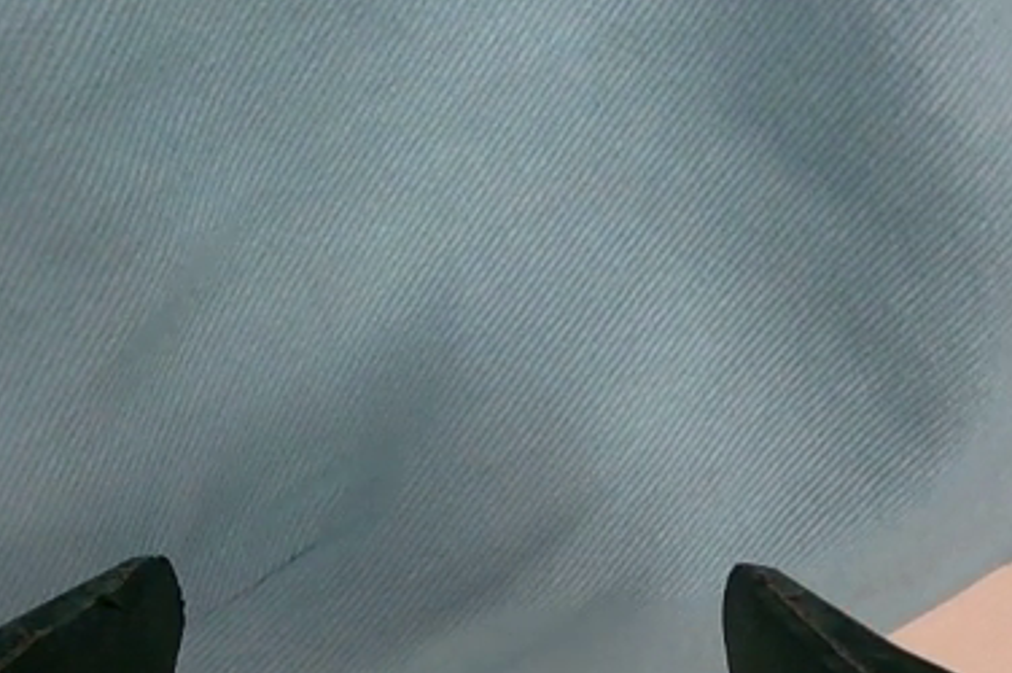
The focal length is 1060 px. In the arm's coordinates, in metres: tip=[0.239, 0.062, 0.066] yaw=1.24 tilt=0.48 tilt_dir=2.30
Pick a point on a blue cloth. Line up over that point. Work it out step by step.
Blue cloth: pixel (461, 232)
Where the gripper would land: (387, 434)
Gap right in the picture ≈ 0.014 m
Gap up in the picture ≈ 0.036 m
Picture right, in the arm's axes = (cos(yaw), sin(yaw)) = (cos(1.24), sin(1.24)) = (0.325, 0.946)
Picture up, in the arm's axes = (-sin(yaw), cos(yaw)) = (-0.946, 0.325)
Move = gap right × picture right + gap up × picture up = 0.014 × (0.325, 0.946) + 0.036 × (-0.946, 0.325) = (-0.030, 0.025) m
Target = tip + move = (0.239, 0.062) + (-0.030, 0.025) = (0.209, 0.087) m
Distance to move = √((-0.030)² + 0.025²) = 0.039 m
Lined up to begin with (within 0.02 m)? 0.039 ≥ 0.02, so no
